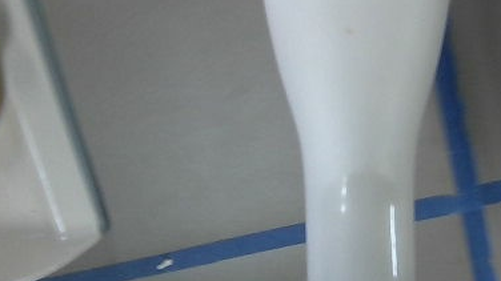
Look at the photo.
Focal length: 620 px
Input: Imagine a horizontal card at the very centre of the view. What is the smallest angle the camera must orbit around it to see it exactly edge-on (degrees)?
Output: 68°.
